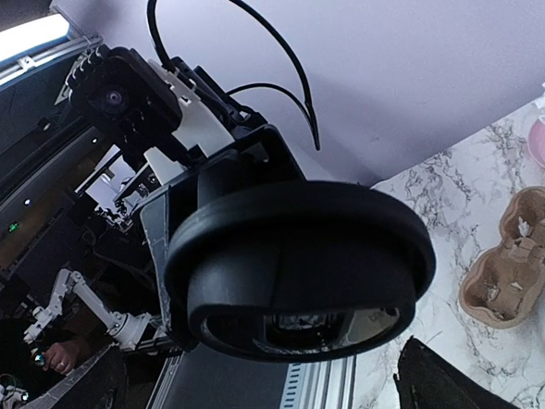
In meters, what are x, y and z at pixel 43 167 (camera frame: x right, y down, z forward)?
(-3.137, -0.508, 3.591)

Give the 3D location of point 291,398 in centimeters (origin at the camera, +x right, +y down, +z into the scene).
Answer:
(3.2, 31.0, 44.8)

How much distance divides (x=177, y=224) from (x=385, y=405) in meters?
0.37

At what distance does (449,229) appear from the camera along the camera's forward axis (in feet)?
1.57

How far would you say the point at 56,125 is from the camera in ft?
12.72

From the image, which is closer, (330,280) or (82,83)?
(330,280)

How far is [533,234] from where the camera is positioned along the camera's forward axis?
347 millimetres

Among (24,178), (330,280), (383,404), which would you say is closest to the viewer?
(330,280)

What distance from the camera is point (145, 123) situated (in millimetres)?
142

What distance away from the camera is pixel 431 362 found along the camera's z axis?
3.01 inches

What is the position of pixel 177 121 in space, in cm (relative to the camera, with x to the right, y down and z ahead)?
(-4.6, -4.0, 14.5)

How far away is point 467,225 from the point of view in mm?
453

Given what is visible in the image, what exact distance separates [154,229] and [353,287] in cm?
10.2

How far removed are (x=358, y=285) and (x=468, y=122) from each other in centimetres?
71.8

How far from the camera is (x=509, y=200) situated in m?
0.42

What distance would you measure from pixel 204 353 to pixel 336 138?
596 millimetres

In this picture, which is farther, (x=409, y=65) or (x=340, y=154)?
(x=340, y=154)

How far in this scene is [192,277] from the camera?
85 mm

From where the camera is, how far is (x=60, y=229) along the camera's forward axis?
287.0cm

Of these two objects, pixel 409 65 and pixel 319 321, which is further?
pixel 409 65

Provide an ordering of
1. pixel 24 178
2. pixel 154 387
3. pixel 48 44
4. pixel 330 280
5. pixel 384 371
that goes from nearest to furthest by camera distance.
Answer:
pixel 330 280 → pixel 384 371 → pixel 48 44 → pixel 154 387 → pixel 24 178

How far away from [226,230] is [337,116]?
664mm

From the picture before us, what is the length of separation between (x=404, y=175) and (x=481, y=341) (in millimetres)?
433
